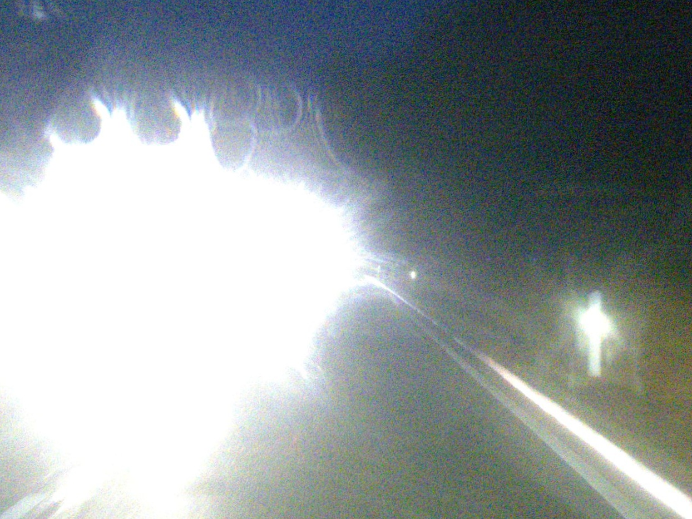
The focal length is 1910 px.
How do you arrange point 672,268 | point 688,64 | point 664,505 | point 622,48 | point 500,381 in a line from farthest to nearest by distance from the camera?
point 622,48 > point 688,64 > point 672,268 > point 500,381 > point 664,505

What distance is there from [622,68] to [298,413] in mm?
29780

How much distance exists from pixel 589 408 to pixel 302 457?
414cm

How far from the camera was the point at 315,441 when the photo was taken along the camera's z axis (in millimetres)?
15211

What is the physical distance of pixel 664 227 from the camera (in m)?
37.5

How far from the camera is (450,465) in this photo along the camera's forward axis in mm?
14014

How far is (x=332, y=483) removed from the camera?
1255 centimetres

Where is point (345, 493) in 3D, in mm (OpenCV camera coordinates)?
(-6, 1482, 12148)

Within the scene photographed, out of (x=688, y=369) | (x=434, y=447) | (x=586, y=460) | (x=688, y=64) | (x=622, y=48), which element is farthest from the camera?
(x=622, y=48)

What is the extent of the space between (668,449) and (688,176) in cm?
2301

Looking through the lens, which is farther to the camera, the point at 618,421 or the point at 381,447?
the point at 618,421

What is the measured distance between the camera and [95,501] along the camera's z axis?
11.6 metres

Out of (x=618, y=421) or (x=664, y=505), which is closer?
(x=664, y=505)

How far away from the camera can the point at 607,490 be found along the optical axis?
490 inches

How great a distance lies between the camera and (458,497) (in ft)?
38.8

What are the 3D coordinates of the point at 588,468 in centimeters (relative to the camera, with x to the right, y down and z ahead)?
(175, 150, 1369)

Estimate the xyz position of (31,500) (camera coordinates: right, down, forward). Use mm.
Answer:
(-1873, 1430, 11388)

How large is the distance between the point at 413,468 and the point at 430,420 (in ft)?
11.5

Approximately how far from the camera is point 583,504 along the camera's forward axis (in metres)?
11.6

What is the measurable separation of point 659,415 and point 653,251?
57.4 ft

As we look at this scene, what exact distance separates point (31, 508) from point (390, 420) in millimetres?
6699

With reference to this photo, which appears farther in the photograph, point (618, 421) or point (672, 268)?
point (672, 268)

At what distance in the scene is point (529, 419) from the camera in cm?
1797
